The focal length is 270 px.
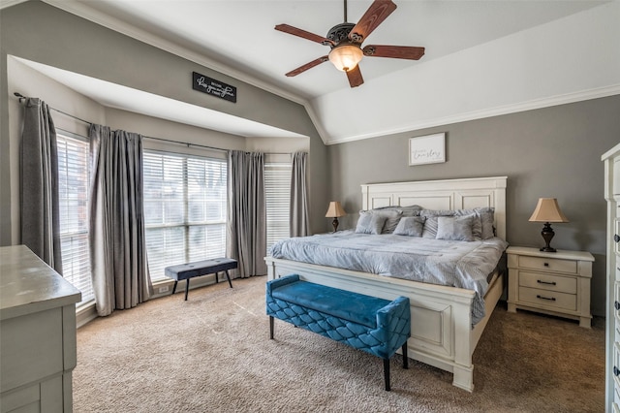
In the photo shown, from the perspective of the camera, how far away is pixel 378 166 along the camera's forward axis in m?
4.70

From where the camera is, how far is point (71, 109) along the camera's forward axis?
2838 millimetres

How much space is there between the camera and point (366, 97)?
4.18 m

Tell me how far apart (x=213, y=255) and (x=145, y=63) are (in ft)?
9.34

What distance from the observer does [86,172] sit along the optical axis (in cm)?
308

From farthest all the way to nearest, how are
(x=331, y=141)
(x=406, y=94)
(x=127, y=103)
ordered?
(x=331, y=141), (x=406, y=94), (x=127, y=103)

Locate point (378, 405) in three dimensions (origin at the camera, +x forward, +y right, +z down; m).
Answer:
(1.72, 0.44, 1.27)

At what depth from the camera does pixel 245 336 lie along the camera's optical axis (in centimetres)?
262

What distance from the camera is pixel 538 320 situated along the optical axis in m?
2.89

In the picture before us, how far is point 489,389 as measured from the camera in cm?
186

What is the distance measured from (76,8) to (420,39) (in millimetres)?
3283

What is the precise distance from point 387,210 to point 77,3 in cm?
403

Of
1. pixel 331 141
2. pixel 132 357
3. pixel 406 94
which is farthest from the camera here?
pixel 331 141

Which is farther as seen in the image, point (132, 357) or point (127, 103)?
point (127, 103)

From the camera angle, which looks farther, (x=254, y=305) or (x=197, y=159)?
(x=197, y=159)

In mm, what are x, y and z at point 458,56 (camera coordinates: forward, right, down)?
(3244, 1785, -1797)

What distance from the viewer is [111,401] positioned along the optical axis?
1.80 meters

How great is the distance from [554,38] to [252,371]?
425 cm

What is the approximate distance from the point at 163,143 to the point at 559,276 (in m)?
5.09

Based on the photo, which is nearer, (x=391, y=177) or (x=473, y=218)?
(x=473, y=218)

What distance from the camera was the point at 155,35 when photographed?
2.83 m

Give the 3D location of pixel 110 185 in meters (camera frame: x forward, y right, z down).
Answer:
(3.19, -2.35, -0.25)

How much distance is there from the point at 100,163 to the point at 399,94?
3954 millimetres
